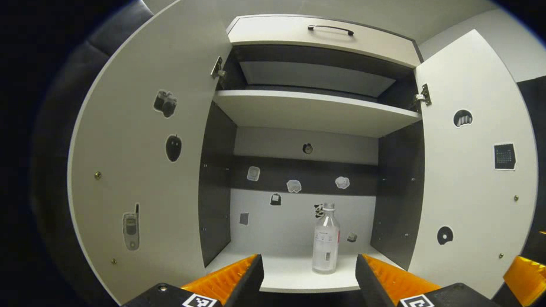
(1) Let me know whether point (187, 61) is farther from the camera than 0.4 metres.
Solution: No.
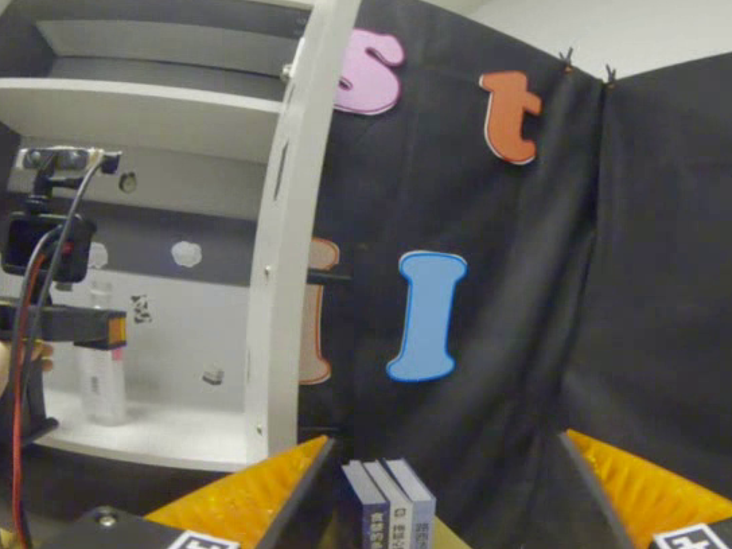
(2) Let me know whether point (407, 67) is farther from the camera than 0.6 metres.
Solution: Yes.
